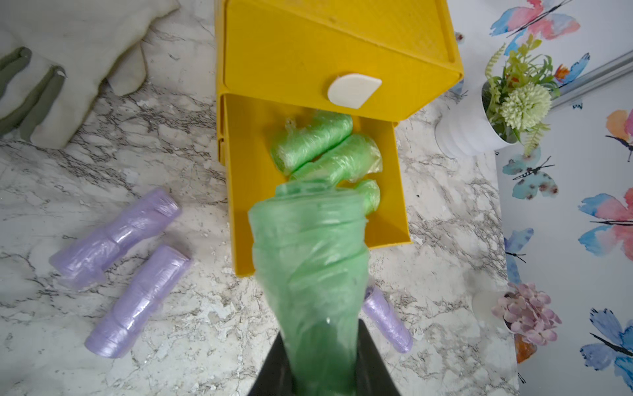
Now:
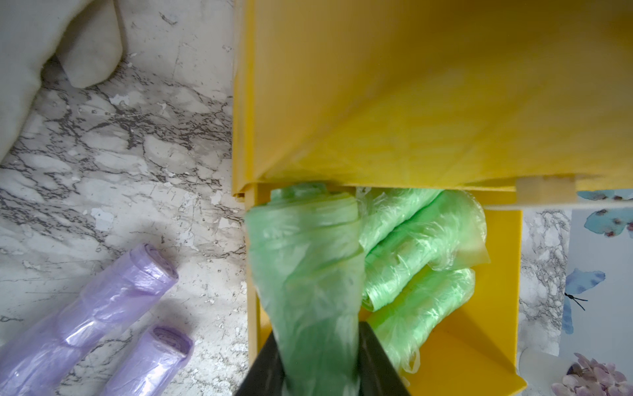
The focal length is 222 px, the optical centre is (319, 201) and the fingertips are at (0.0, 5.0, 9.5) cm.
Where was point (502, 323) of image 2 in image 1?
[397, 212]
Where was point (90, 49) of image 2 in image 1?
[127, 73]
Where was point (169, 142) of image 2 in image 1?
[175, 128]
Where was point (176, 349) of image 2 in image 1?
[183, 256]
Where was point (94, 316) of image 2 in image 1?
[130, 224]
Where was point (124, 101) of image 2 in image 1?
[145, 104]
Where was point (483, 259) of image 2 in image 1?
[377, 167]
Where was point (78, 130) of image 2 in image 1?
[117, 121]
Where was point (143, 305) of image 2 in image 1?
[160, 222]
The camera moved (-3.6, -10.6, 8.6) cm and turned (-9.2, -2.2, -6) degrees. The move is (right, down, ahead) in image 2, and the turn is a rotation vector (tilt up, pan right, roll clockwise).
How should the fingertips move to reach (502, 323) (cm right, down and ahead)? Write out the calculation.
Same point in image 1: (397, 212)
Lens distortion: small
Corrected for the turn = (397, 212) rotated by (9.2, 2.2, 6) degrees = (407, 185)
Disparity in y = 185 - 323 = -138 px
Pixels from centre = 185 - 201 = -16 px
Depth = (focal length * move down - pixels from centre * move ahead) / disparity = (222 * (-10.6) - (-16) * 8.6) / (-138) = (-2353.2 - (-137.6)) / (-138) = -2215.6 / (-138) = 16.1 cm
Right of the camera ≈ 13.3 cm
Down from the camera ≈ 8.3 cm
Offset = (right, down, depth) - fingertips = (13.3, 8.3, 16.1) - (0.0, 5.0, 9.5) = (13.3, 3.3, 6.6) cm
Between the fingers? no
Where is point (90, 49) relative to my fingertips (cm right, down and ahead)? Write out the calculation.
Same point in image 1: (127, 73)
Lens distortion: small
Corrected for the turn = (127, 73) rotated by (9.2, 2.2, 6) degrees = (137, 4)
Disparity in x = 137 - 90 = 47 px
Pixels from centre = 137 - 319 = -182 px
Depth = (focal length * move right - pixels from centre * move ahead) / disparity = (222 * (-3.6) - (-182) * 8.6) / 47 = (-799.2 - (-1565.2)) / 47 = 766 / 47 = 16.3 cm
Right of the camera ≈ -16.8 cm
Down from the camera ≈ -10.5 cm
Offset = (right, down, depth) - fingertips = (-16.8, -10.5, 16.3) - (0.0, 5.0, 9.5) = (-16.8, -15.5, 6.8) cm
Between the fingers? no
